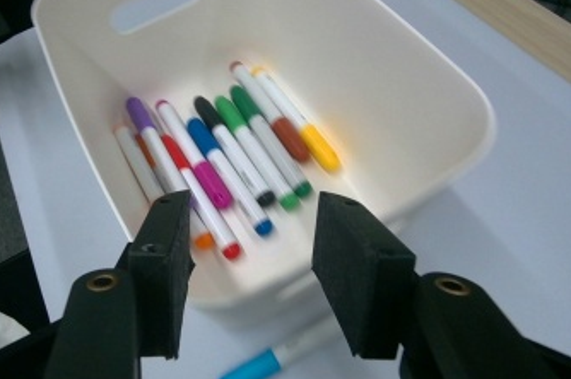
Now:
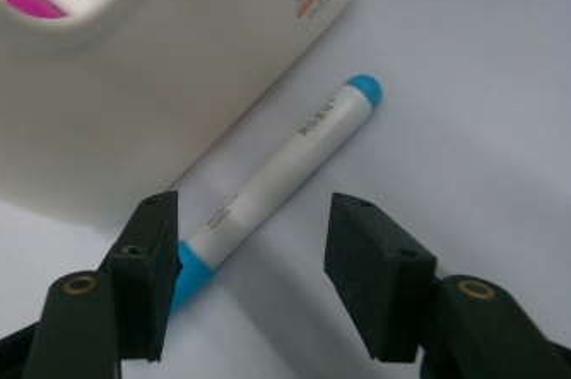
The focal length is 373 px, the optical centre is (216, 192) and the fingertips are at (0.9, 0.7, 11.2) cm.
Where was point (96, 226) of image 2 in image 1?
[225, 326]
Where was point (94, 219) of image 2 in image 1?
[223, 319]
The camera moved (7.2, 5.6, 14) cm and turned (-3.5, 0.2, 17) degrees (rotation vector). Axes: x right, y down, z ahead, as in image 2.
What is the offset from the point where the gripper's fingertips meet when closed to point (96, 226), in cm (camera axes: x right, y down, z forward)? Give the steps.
Same point in image 1: (225, 326)
Lens distortion: small
Corrected for the turn = (225, 326) rotated by (3.5, -0.2, -17) degrees = (258, 293)
Shift in x = 258 - 96 = 162 px
Pixels from centre = 258 - 216 = 42 px
Depth = (focal length · move right - pixels from centre · move ahead) / shift = (373 · 7.2 - 42 · 14) / 162 = (2685.6 - 588) / 162 = 2097.6 / 162 = 12.9 cm
Right of the camera = (x - centre x) · depth / focal length = (96 - 216) · 12.9 / 373 = -4.2 cm
Down from the camera = (y - centre y) · depth / focal length = (226 - 192) · 12.9 / 373 = 1.2 cm
Offset = (right, down, depth) - fingertips = (-4.2, 1.2, 12.9) - (0.9, 0.7, 11.2) = (-5.1, 0.5, 1.7) cm
Is that point where the fingertips would close? no
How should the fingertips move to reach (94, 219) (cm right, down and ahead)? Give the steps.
Same point in image 1: (223, 319)
Lens distortion: small
Corrected for the turn = (223, 319) rotated by (3.5, -0.2, -17) degrees = (254, 287)
Shift in x = 254 - 94 = 160 px
Pixels from centre = 254 - 216 = 38 px
Depth = (focal length · move right - pixels from centre · move ahead) / shift = (373 · 7.2 - 38 · 14) / 160 = (2685.6 - 532) / 160 = 2153.6 / 160 = 13.5 cm
Right of the camera = (x - centre x) · depth / focal length = (94 - 216) · 13.5 / 373 = -4.4 cm
Down from the camera = (y - centre y) · depth / focal length = (219 - 192) · 13.5 / 373 = 1.0 cm
Offset = (right, down, depth) - fingertips = (-4.4, 1.0, 13.5) - (0.9, 0.7, 11.2) = (-5.3, 0.3, 2.3) cm
Is that point where the fingertips would close? no
